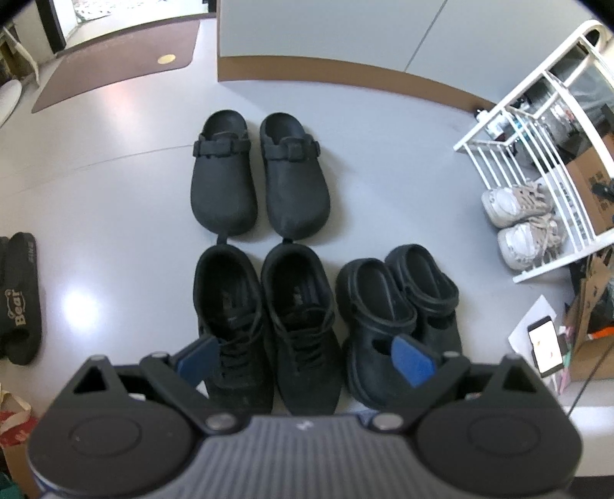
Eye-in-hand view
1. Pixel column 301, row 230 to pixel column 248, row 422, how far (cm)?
42.5
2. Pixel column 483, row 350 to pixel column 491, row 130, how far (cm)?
75.1
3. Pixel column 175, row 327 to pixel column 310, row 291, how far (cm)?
23.4
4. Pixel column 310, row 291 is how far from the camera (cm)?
44.3
